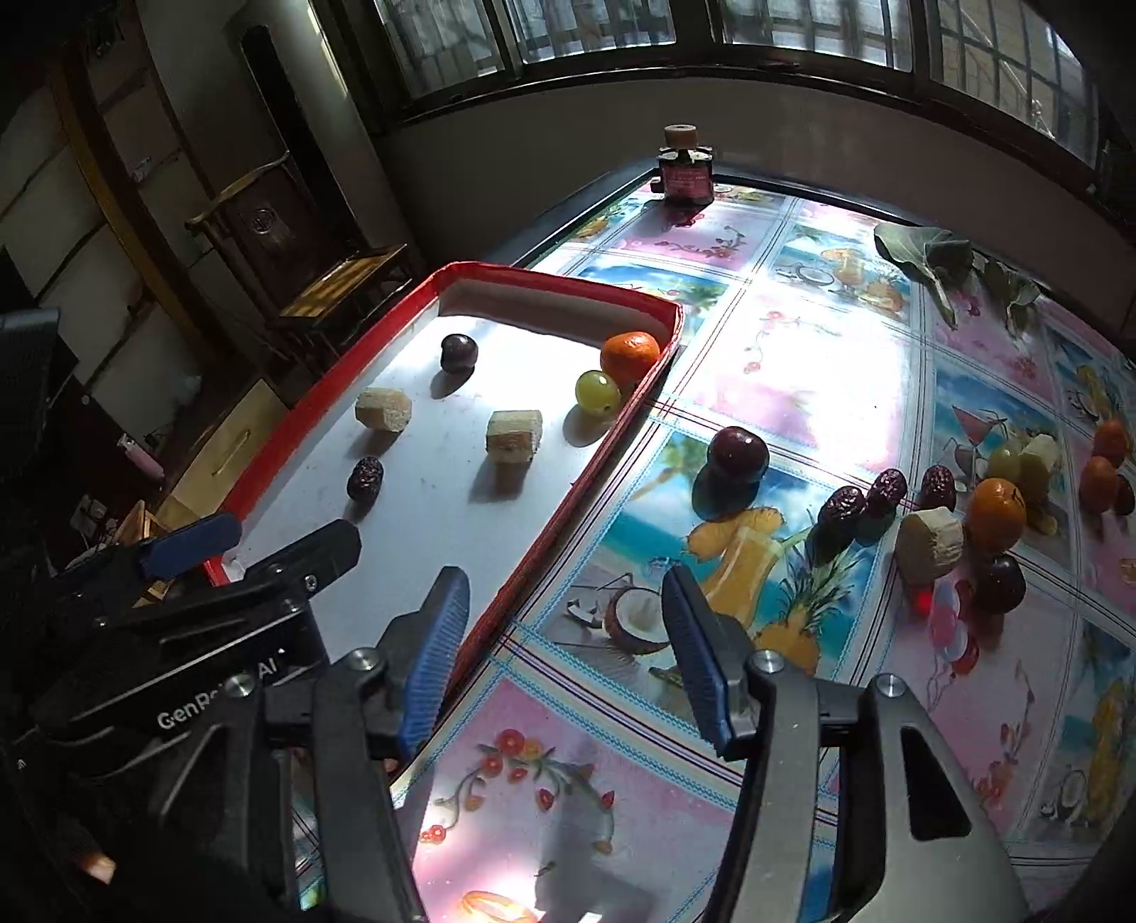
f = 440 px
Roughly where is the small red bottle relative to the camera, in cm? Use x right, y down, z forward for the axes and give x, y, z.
(12.4, -30.9, 35.6)

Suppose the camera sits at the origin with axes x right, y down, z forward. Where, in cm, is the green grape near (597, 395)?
(1.8, -3.8, 23.0)

